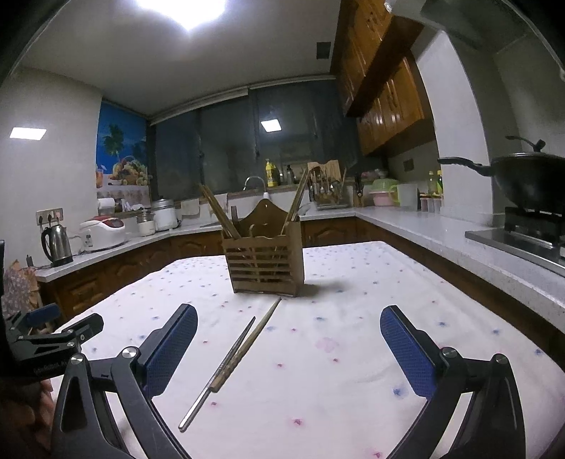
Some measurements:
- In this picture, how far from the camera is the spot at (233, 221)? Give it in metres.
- around 0.469m
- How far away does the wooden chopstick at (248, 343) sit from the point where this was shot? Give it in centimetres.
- around 25.6cm
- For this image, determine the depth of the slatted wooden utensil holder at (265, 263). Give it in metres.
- around 0.406m
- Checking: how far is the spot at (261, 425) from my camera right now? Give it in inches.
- around 5.1in
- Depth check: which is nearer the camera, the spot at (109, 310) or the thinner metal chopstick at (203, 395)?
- the thinner metal chopstick at (203, 395)
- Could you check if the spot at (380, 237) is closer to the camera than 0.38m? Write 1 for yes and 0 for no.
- 0
